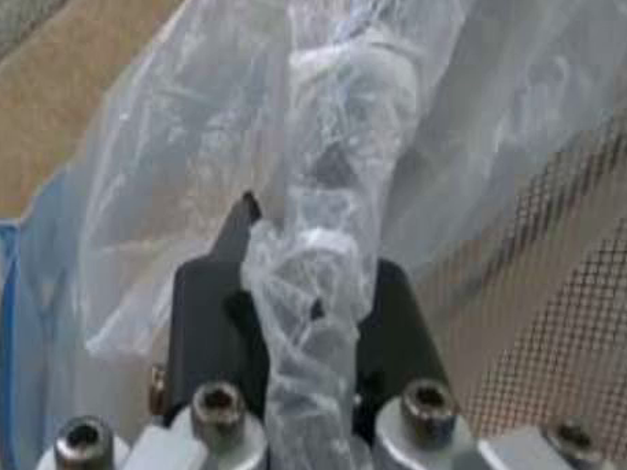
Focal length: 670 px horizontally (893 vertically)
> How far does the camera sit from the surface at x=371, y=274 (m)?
0.111
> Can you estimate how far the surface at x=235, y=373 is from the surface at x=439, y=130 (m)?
0.079
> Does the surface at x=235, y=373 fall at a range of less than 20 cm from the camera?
yes
